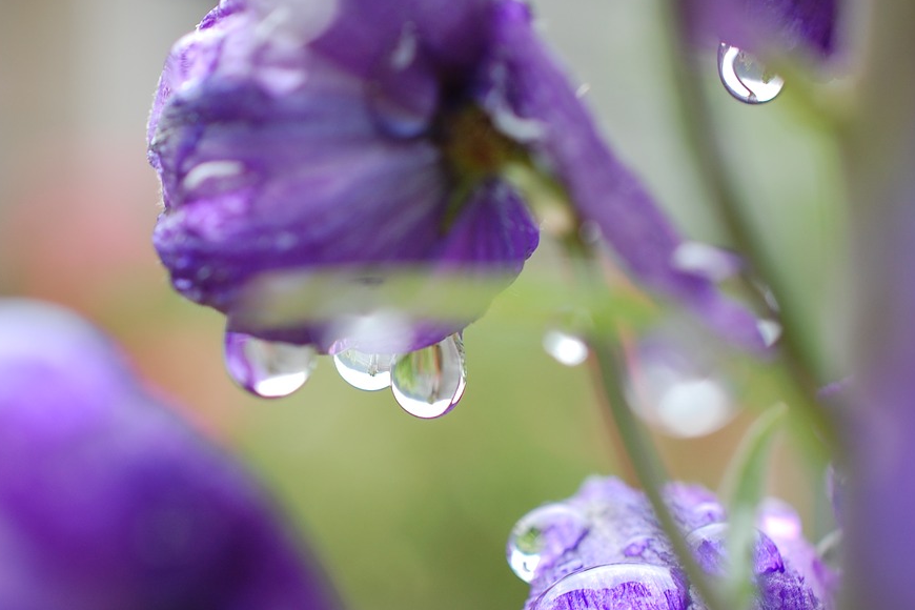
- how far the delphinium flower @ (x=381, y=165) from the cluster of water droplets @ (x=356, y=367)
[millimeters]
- Just about 17 mm.
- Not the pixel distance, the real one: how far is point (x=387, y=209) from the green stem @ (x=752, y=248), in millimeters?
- 18 mm or so.
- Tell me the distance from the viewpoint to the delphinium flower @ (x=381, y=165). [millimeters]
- Approximately 104 mm.
